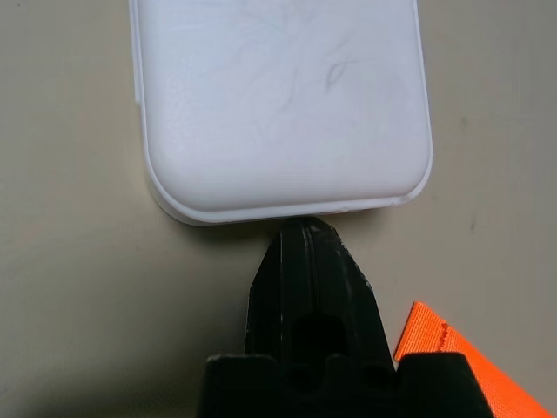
Ranking the spot at pixel 360,335 and the spot at pixel 406,162 by distance from the camera, which comes out farther? Use a full sentence. Of the spot at pixel 360,335 and the spot at pixel 406,162, the one with the larger depth is the spot at pixel 406,162.
Looking at this photo, would you say the spot at pixel 82,121 is nearer to the camera than the spot at pixel 281,335? (Y/N) N
Find the depth of the spot at pixel 291,13. Measure in centimetres. Use a full sentence. The estimated depth of the spot at pixel 291,13 from the camera is 9.9 cm.
